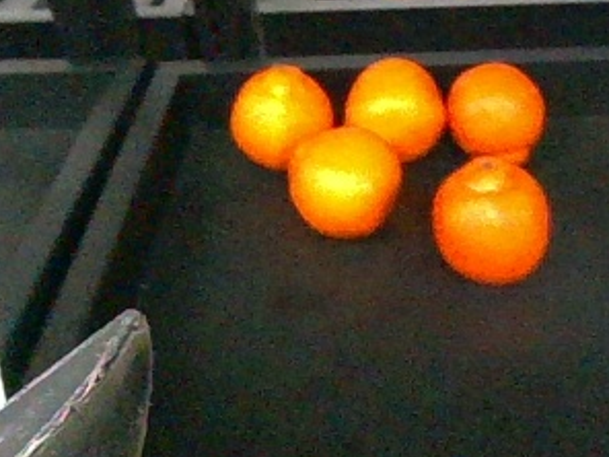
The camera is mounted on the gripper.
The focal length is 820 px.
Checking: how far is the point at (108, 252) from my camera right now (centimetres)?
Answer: Depth: 64.4 centimetres.
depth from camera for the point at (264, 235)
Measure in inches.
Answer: The point at (264, 235) sits about 28.7 inches away.
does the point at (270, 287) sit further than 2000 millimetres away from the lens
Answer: No
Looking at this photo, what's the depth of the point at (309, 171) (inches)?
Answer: Close to 26.9 inches.
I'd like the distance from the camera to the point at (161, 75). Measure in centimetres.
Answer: 83.5 centimetres from the camera.
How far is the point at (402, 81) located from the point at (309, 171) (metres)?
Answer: That's roughly 0.133 metres.
